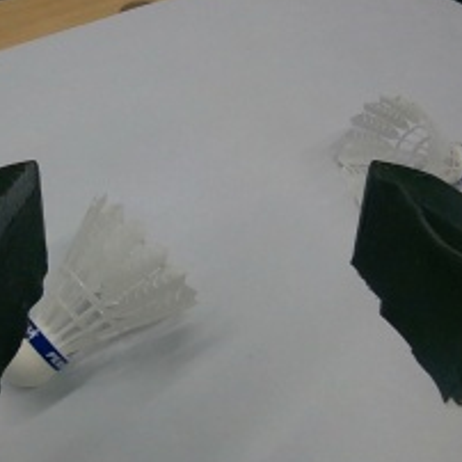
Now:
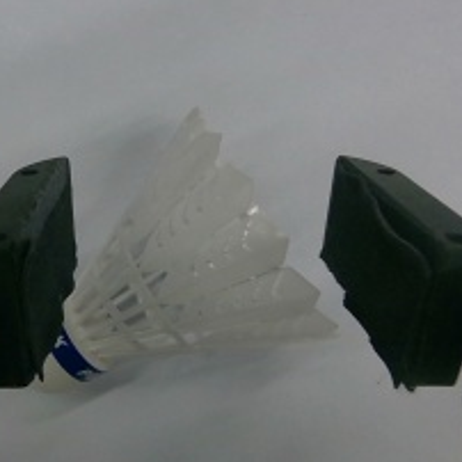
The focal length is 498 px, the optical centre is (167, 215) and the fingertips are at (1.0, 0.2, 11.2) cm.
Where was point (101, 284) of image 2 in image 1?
[63, 298]
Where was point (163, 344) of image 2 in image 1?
[110, 337]
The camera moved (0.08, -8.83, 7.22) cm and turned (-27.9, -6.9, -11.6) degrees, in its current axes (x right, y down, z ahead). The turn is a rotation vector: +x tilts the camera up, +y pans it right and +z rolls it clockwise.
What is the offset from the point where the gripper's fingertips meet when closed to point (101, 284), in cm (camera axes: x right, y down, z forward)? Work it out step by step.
Same point in image 1: (63, 298)
Lens distortion: small
Without the rotation = (63, 298) rotated by (27.9, 6.9, 11.6) degrees = (132, 33)
Parallax in y = 33 - 284 = -251 px
Pixels from centre = 33 - 215 = -182 px
Depth = (focal length * move down - pixels from centre * move ahead) / parallax = (498 * (-8.83) - (-182) * 7.22) / (-251) = (-4397.34 - (-1314.04)) / (-251) = -3083.3 / (-251) = 12.3 cm
Right of the camera = (x - centre x) * depth / focal length = (101 - 167) * 12.3 / 498 = -1.6 cm
Down from the camera = (y - centre y) * depth / focal length = (284 - 215) * 12.3 / 498 = 1.7 cm
Offset = (right, down, depth) - fingertips = (-1.6, 1.7, 12.3) - (1.0, 0.2, 11.2) = (-2.6, 1.5, 1.1) cm
Between the fingers? maybe
